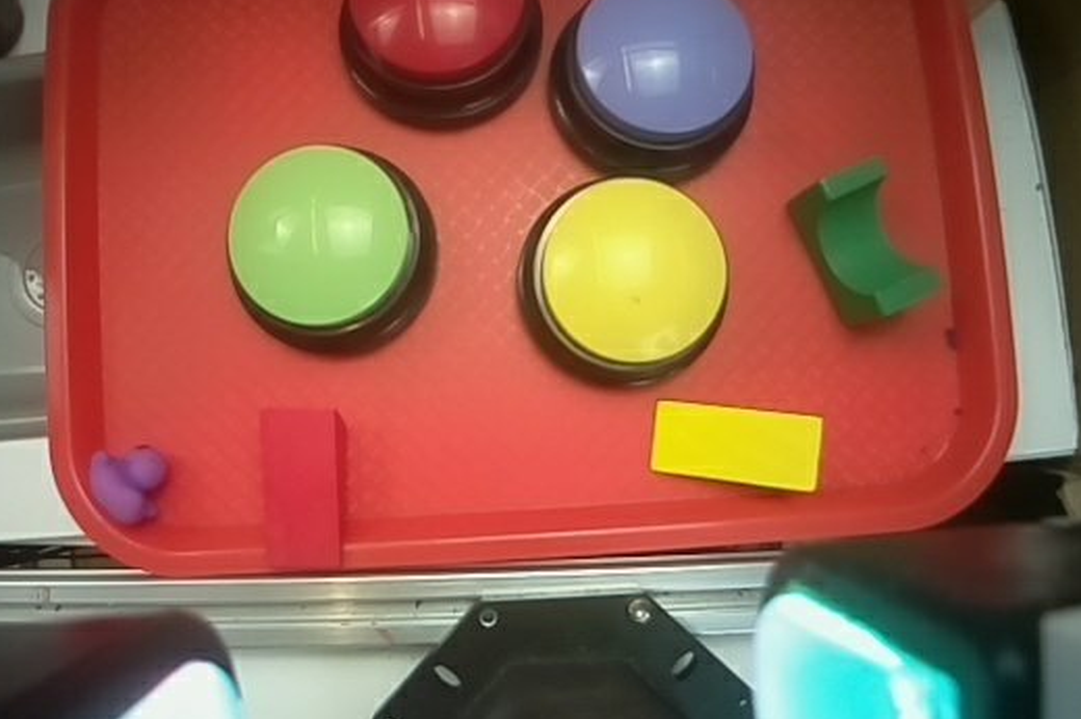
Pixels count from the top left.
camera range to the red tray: 292 mm
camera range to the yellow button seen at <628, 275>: 264 mm
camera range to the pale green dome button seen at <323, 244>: 265 mm
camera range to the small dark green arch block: 286 mm
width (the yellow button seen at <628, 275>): 74 mm
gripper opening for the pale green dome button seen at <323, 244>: 80 mm
